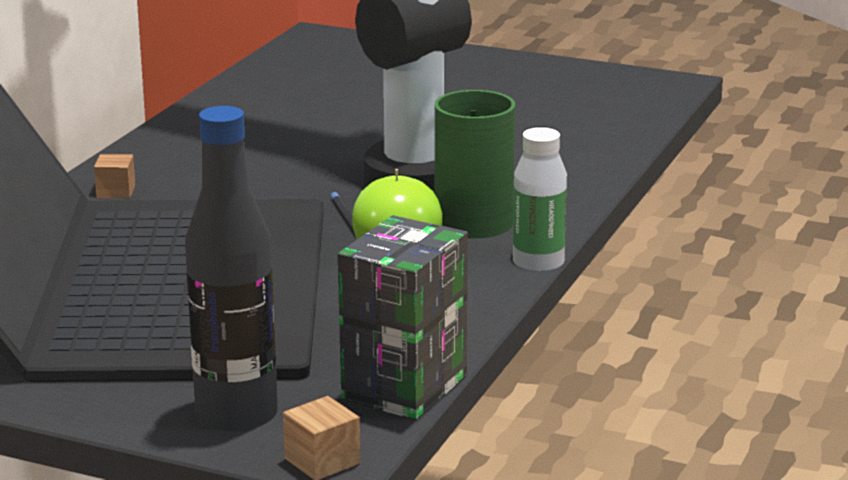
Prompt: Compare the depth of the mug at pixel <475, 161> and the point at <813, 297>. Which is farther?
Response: The point at <813, 297>

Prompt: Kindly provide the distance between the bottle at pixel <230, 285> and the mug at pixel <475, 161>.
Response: 1.2 ft

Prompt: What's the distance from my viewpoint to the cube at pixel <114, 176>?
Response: 5.8 ft

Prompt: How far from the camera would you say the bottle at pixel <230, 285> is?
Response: 4.4 ft

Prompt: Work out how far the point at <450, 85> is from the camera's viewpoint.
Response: 6.7 ft

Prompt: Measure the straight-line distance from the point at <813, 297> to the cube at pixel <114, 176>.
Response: 5.8 ft

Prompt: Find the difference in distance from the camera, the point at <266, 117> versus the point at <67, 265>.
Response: 1.1 ft

